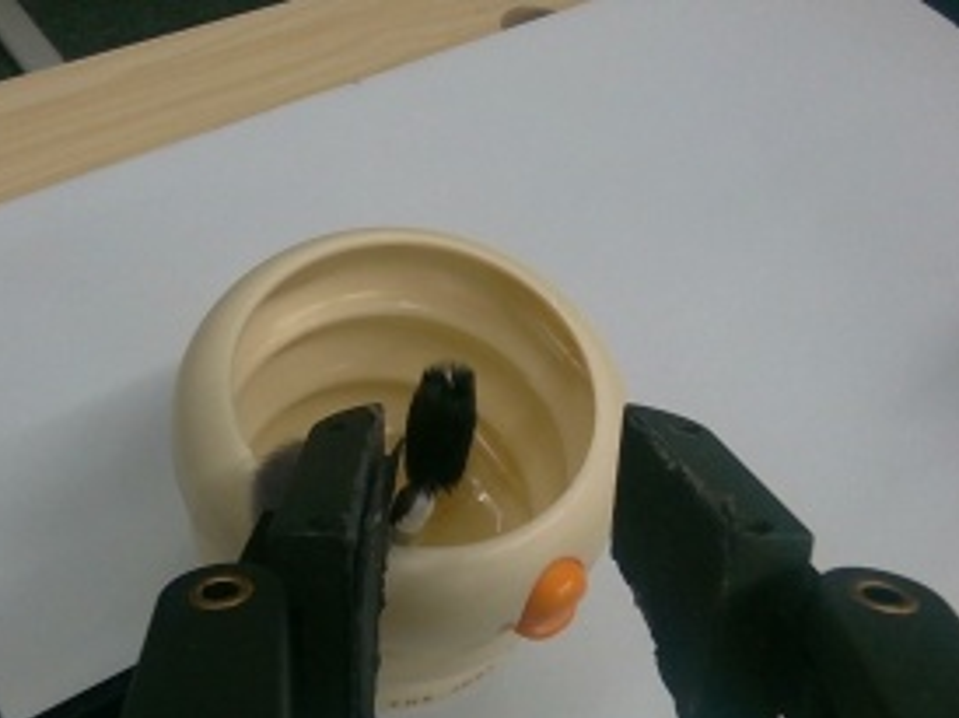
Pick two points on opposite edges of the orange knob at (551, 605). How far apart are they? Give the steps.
Physical size ~ 1.8 cm
Edges: (536, 638), (575, 559)
Size in pixels = sqrt((575 - 536)**2 + (638 - 559)**2) = 88 px
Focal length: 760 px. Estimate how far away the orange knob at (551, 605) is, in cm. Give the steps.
Depth = focal length * physical size / size in pixels = 760 * 1.8 / 88 = 15.5 cm
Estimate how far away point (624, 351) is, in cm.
30.3
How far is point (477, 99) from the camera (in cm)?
37.2
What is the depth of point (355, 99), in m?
0.36
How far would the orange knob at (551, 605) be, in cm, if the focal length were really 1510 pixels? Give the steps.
Depth = focal length * physical size / size in pixels = 1510 * 1.8 / 88 = 30.9 cm
